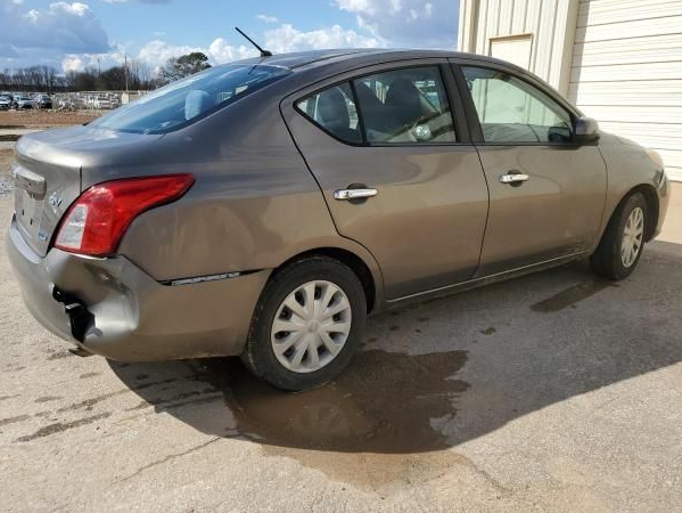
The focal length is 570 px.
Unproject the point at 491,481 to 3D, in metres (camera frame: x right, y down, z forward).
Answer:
(0.61, 0.91, 2.33)

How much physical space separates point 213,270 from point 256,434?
790 mm

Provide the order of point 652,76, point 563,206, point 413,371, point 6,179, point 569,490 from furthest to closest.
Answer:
1. point 6,179
2. point 652,76
3. point 563,206
4. point 413,371
5. point 569,490

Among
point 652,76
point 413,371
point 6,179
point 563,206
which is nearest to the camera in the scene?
point 413,371

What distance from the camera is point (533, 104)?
13.0 ft

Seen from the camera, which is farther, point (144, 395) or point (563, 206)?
point (563, 206)

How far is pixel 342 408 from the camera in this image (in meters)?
2.87

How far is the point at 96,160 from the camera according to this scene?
237 cm

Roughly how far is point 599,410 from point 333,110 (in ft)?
6.61

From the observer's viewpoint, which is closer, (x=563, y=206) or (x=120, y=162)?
(x=120, y=162)

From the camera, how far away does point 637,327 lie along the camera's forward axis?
386 centimetres

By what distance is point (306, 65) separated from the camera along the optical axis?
10.1 feet

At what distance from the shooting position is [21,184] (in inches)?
113

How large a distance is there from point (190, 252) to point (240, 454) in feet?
2.96

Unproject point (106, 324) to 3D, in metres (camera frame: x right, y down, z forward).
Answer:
(-1.01, 0.29, 2.46)

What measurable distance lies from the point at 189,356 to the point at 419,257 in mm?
1389

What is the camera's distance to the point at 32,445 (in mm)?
2535

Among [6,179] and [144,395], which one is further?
[6,179]

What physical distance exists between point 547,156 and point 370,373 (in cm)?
190

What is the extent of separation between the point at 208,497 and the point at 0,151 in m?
16.4

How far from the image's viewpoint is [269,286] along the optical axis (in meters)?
2.72

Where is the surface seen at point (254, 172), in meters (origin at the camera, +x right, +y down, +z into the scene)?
(-0.39, -0.38, 2.61)

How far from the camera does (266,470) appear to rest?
7.83 ft
